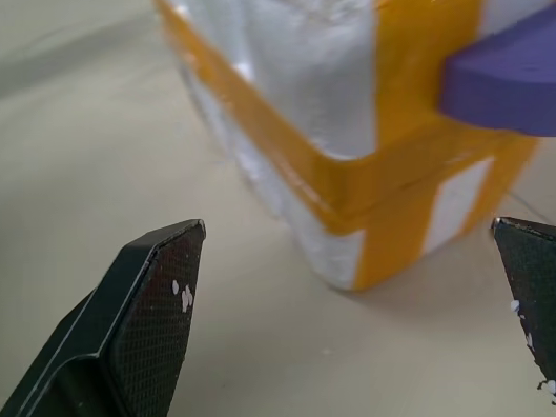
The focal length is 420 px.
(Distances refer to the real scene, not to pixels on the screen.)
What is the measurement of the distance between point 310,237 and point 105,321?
0.548 ft

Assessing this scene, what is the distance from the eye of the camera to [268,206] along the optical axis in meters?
0.289

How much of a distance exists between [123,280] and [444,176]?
6.71 inches

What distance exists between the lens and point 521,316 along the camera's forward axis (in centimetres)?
8.9

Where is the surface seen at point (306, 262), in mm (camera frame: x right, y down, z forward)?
(19, 36, 275)

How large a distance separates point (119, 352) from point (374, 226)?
160mm

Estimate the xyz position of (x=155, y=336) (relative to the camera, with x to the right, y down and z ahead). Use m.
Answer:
(-0.021, 0.022, 0.071)

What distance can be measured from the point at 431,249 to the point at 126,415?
9.18 inches

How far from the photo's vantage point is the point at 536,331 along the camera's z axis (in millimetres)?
83

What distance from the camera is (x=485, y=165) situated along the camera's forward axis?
0.216 metres

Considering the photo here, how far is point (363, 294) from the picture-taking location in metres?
0.256

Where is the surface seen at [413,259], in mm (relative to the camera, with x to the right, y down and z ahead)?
(85, 32, 258)

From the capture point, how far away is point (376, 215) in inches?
7.67

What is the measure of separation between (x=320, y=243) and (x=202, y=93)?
157 millimetres

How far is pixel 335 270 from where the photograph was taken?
0.232 m

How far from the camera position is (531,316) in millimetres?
85

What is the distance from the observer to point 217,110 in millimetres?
288
